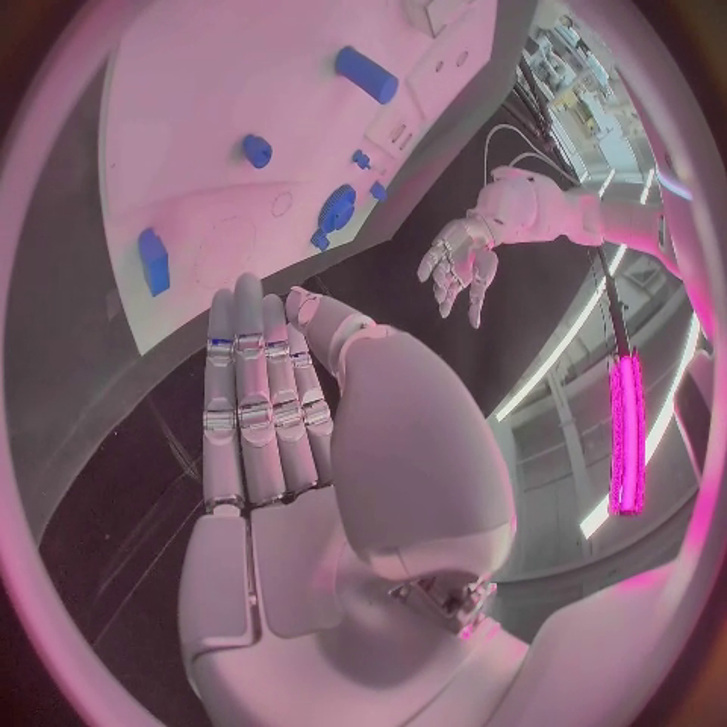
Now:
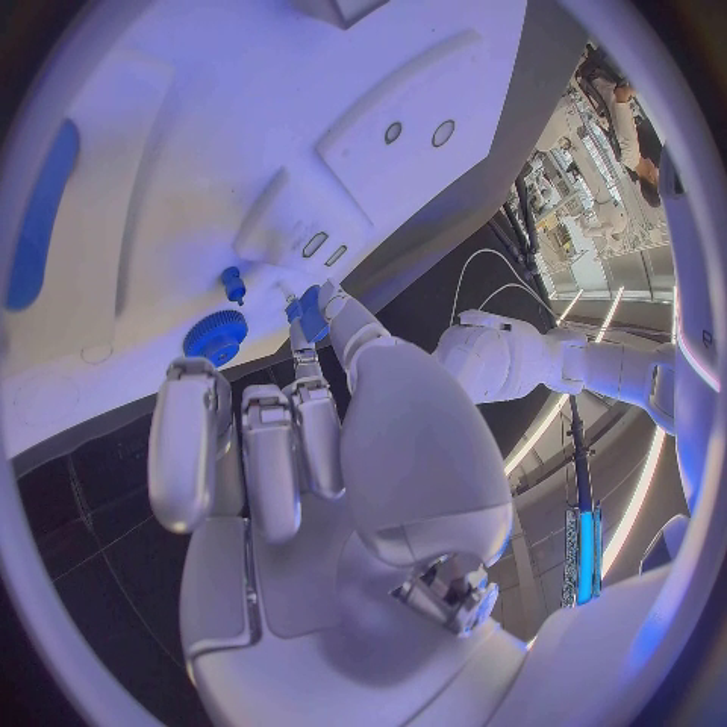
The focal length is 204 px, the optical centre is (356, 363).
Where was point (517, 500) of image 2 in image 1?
[565, 390]
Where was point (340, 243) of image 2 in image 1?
[409, 131]
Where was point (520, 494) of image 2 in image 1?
[568, 383]
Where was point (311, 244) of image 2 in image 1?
[397, 133]
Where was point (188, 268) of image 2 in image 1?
[344, 146]
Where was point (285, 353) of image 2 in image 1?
[357, 241]
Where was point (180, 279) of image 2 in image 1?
[339, 152]
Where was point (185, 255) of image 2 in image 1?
[347, 136]
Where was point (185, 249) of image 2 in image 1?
[348, 132]
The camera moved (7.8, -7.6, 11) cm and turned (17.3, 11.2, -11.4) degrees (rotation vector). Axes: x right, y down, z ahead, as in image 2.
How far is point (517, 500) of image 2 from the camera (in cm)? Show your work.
Match in image 1: (565, 390)
Lens distortion: too large to triangulate
Estimated depth ≈ 202.0 cm
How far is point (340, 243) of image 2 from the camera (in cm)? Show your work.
Match in image 1: (409, 131)
Lens distortion: too large to triangulate
Estimated depth ≈ 16.6 cm
